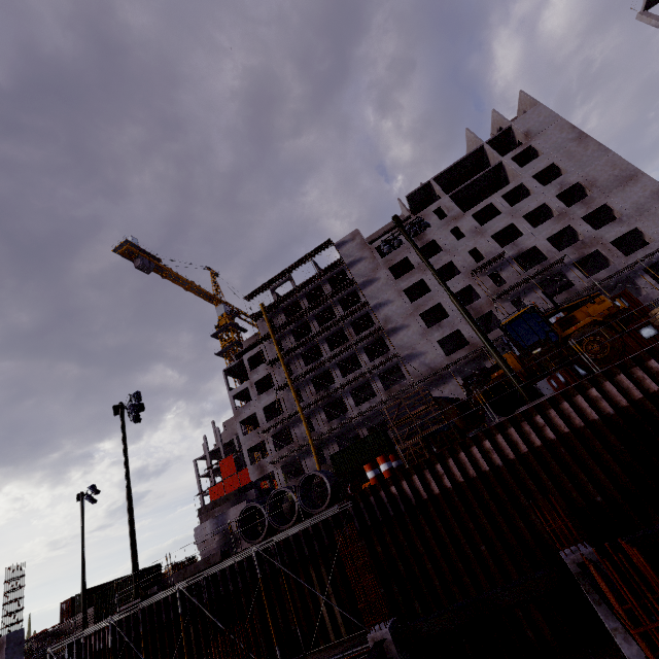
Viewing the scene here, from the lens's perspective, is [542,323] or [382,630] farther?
[542,323]

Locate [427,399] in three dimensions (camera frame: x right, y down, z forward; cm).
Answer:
(431, 305, 1445)

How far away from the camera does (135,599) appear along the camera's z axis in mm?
16875

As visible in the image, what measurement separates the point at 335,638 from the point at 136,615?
10500 millimetres

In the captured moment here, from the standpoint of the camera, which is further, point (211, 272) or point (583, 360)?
point (211, 272)

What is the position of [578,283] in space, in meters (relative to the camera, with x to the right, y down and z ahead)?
(25.73, -4.74, 34.09)

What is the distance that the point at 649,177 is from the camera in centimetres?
3462

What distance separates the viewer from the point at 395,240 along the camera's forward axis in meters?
18.2

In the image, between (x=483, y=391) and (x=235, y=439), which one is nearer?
(x=483, y=391)

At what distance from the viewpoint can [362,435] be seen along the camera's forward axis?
38.0 metres

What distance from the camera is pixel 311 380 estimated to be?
43.2 meters

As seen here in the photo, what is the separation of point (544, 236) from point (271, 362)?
36.4 m

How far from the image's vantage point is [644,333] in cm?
2416

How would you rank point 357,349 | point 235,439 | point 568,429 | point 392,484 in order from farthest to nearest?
point 235,439
point 357,349
point 392,484
point 568,429

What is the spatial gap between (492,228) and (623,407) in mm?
33812

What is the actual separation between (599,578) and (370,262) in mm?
43659

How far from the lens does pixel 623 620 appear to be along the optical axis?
3.36 m

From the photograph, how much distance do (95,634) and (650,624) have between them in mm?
37420

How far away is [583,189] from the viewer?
38.3m

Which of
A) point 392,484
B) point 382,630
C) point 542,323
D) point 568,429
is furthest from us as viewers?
point 542,323

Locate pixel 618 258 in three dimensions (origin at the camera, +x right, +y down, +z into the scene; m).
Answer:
(29.23, -7.14, 33.34)

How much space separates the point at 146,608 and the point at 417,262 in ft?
131

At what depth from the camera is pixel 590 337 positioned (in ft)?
45.3
